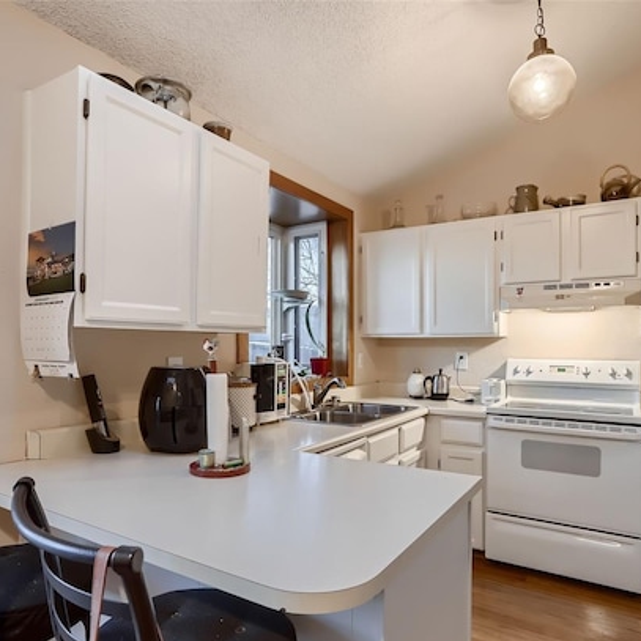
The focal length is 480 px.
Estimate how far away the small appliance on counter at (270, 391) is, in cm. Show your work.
Opposite edges: (268, 360), (276, 420)
Real size ≈ 30.1 cm
Size in pixels = sqrt((276 - 268)^2 + (420 - 360)^2) = 61 px
Distance = focal length * real size / size in pixels = 480 * 30.1 / 61 = 236.9 cm
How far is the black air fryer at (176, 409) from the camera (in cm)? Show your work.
Opposite edges: (171, 366), (171, 454)
Real size ≈ 30.6 cm
Size in pixels = 454 - 366 = 88 px
Distance = focal length * real size / size in pixels = 480 * 30.6 / 88 = 166.9 cm
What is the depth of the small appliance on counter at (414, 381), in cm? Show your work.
Opposite edges: (416, 368), (415, 398)
Real size ≈ 21.9 cm
Size in pixels = sqrt((416 - 415)^2 + (398 - 368)^2) = 30 px
Distance = focal length * real size / size in pixels = 480 * 21.9 / 30 = 350.4 cm
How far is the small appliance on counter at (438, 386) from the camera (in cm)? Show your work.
Opposite edges: (439, 368), (439, 400)
Real size ≈ 23.0 cm
Size in pixels = 400 - 368 = 32 px
Distance = focal length * real size / size in pixels = 480 * 23.0 / 32 = 345.0 cm
